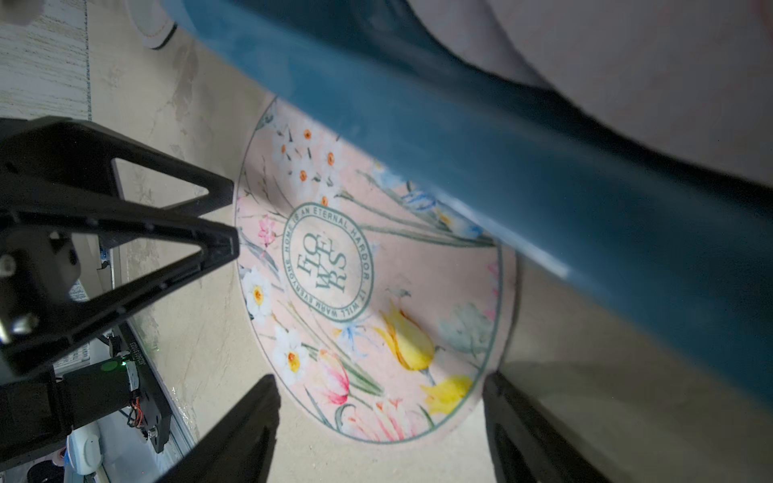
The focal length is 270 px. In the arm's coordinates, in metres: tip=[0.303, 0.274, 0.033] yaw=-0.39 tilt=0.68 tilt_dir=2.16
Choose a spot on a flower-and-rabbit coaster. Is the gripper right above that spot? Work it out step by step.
Flower-and-rabbit coaster: at (379, 282)
Where the gripper would land: (417, 360)
Offset right in the image ≈ -0.019 m
Offset up in the image ≈ 0.029 m
Image right, in the arm's axes = (cos(yaw), sin(yaw)) = (cos(-0.39), sin(-0.39)) = (0.925, -0.380)
Image up, in the arm's axes = (-sin(yaw), cos(yaw)) = (0.380, 0.925)
Move = offset right · image right + offset up · image up = -0.019 · (0.925, -0.380) + 0.029 · (0.380, 0.925) = (-0.007, 0.034) m
Target = tip + move = (0.303, 0.274) + (-0.007, 0.034) = (0.296, 0.308) m
Length of the move = √((-0.007)² + 0.034²) = 0.035 m
Lined up (within 0.02 m)? 0.035 ≥ 0.02, so no
